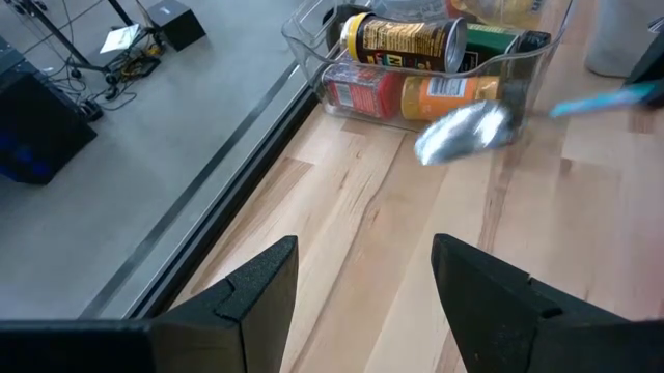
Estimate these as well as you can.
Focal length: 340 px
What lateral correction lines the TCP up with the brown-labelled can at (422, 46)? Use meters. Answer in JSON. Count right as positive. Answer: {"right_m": 0.068}
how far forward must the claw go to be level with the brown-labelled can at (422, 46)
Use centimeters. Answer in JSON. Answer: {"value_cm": 23.2}
